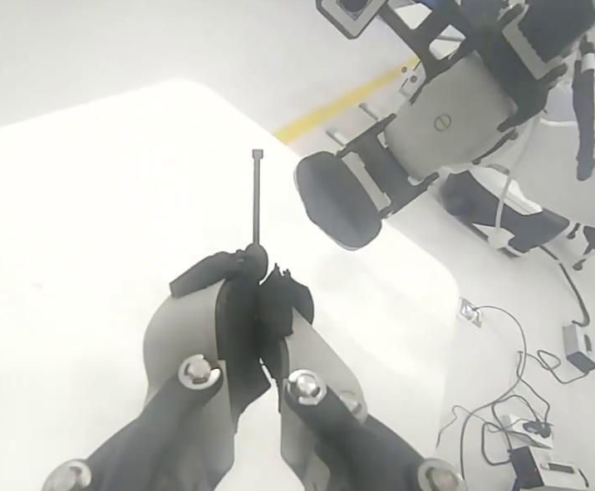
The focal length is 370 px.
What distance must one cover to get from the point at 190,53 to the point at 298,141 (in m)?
0.82

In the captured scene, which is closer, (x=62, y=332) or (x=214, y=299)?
(x=214, y=299)

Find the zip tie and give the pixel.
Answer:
(256,205)

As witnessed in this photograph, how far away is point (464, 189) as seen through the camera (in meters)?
2.38

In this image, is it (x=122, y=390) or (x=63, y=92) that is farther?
(x=63, y=92)

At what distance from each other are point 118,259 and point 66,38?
74.55 inches

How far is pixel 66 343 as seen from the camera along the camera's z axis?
11.31 inches

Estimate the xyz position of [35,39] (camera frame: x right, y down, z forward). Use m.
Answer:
(-1.151, -0.876, 1.627)

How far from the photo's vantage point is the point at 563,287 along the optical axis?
2608mm

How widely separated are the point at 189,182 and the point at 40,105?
130.0cm

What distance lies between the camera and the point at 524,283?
2.38 meters

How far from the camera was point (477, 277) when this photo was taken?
2179 mm

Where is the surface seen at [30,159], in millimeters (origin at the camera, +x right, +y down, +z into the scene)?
(-299, -91, 398)

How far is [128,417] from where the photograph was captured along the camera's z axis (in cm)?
27.2

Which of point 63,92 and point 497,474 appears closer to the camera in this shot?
point 497,474

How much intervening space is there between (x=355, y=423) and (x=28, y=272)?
1.144 feet

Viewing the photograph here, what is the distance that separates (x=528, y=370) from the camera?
180.8cm

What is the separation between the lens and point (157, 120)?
1.818ft
